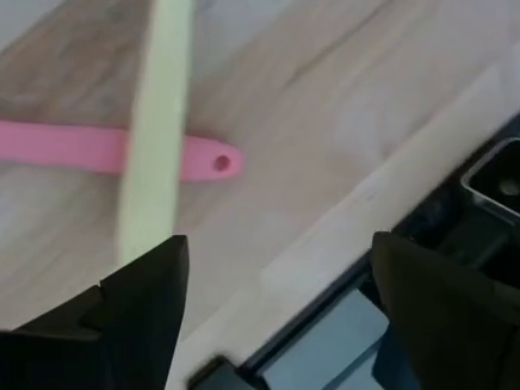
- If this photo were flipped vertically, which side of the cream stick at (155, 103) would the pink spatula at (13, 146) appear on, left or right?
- left
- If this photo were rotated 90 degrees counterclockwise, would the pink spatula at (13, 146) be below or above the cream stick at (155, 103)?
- below
